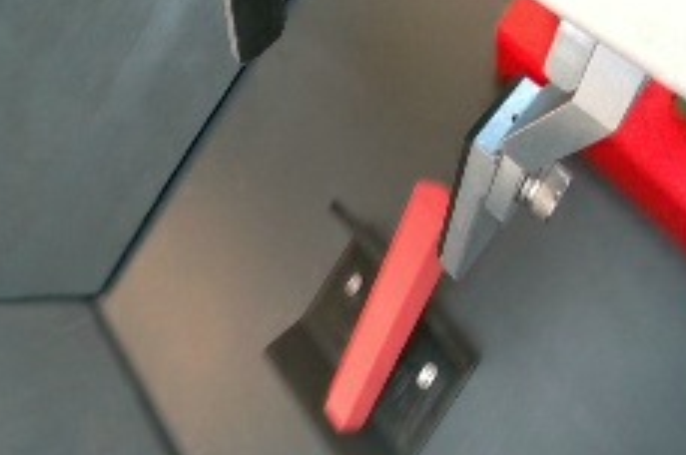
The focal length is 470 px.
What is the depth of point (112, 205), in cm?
44.3
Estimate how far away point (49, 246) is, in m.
0.439
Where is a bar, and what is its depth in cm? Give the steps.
Position in the image: (390, 315)
Edges: (366, 297), (418, 319)
Size in the image = √((418 − 366)² + (319 − 297)²) = 56 px
Physical size ≈ 3.3 cm
Distance = focal length × physical size ÷ size in the image = 470 × 3.3 ÷ 56 = 27.7 cm
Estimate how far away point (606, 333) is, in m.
0.315
